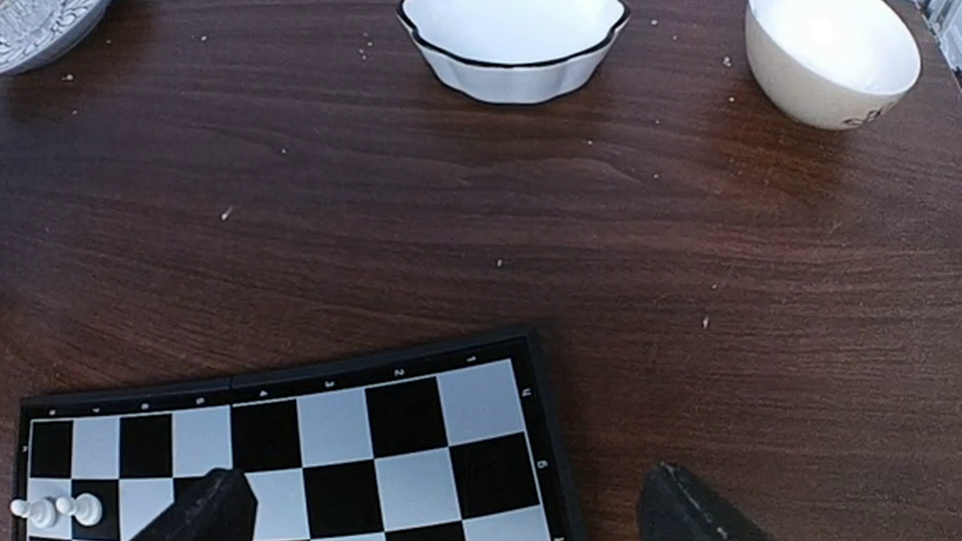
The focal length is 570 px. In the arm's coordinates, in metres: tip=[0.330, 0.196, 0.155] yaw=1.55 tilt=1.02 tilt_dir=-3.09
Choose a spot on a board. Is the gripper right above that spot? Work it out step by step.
Board: pixel (408, 471)
Spot straight below the gripper: (488, 525)
Error right in the picture ≈ -0.031 m
Error up in the picture ≈ 0.023 m
Picture right, in the arm's axes = (cos(yaw), sin(yaw)) = (cos(1.55), sin(1.55)) = (0.021, 1.000)
Picture up, in the arm's axes = (-sin(yaw), cos(yaw)) = (-1.000, 0.021)
Move = error right · picture right + error up · picture up = -0.031 · (0.021, 1.000) + 0.023 · (-1.000, 0.021) = (-0.024, -0.031) m
New position = tip + move = (0.330, 0.196) + (-0.024, -0.031) = (0.306, 0.165) m
Length of the move = √((-0.024)² + (-0.031)²) = 0.039 m
Lined up (within 0.02 m)? 0.039 ≥ 0.02, so no
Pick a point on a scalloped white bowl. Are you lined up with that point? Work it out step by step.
Scalloped white bowl: pixel (513, 19)
Spot straight below the gripper: (488, 525)
Error right in the picture ≈ 0.034 m
Error up in the picture ≈ 0.301 m
Picture right, in the arm's axes = (cos(yaw), sin(yaw)) = (cos(1.55), sin(1.55)) = (0.021, 1.000)
Picture up, in the arm's axes = (-sin(yaw), cos(yaw)) = (-1.000, 0.021)
Move = error right · picture right + error up · picture up = 0.034 · (0.021, 1.000) + 0.301 · (-1.000, 0.021) = (-0.300, 0.040) m
New position = tip + move = (0.330, 0.196) + (-0.300, 0.040) = (0.030, 0.236) m
Length of the move = √((-0.300)² + 0.040²) = 0.303 m
Lined up (within 0.02 m)? 0.303 ≥ 0.02, so no
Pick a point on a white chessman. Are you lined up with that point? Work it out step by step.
White chessman: pixel (87, 510)
Spot straight below the gripper: (488, 525)
Error right in the picture ≈ -0.186 m
Error up in the picture ≈ -0.010 m, ignoring height (the point only appears above the landing spot because of the viewpoint)
Picture right, in the arm's axes = (cos(yaw), sin(yaw)) = (cos(1.55), sin(1.55)) = (0.021, 1.000)
Picture up, in the arm's axes = (-sin(yaw), cos(yaw)) = (-1.000, 0.021)
Move = error right · picture right + error up · picture up = -0.186 · (0.021, 1.000) + (-0.010) · (-1.000, 0.021) = (0.006, -0.186) m
New position = tip + move = (0.330, 0.196) + (0.006, -0.186) = (0.336, 0.010) m
Length of the move = √(0.006² + (-0.186)²) = 0.186 m
Lined up (within 0.02 m)? 0.186 ≥ 0.02, so no
